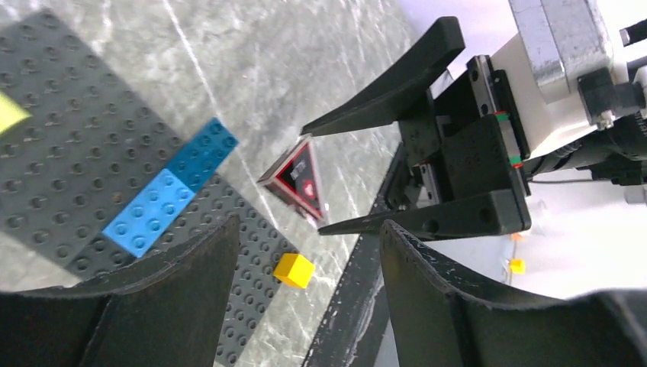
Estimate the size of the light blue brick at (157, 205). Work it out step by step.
Physical size ≈ 6.4 cm
Endpoints: (120, 245), (181, 180)
Size in the image = √((181 - 120)² + (245 - 180)²) = 89 px
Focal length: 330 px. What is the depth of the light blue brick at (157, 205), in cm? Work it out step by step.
Distance = focal length × physical size / size in the image = 330 × 6.4 / 89 = 23.7 cm
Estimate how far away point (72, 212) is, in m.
0.224
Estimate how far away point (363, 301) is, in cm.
44.5
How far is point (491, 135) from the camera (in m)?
0.167
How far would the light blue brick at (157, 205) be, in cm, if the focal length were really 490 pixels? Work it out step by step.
Distance = focal length × physical size / size in the image = 490 × 6.4 / 89 = 35.2 cm
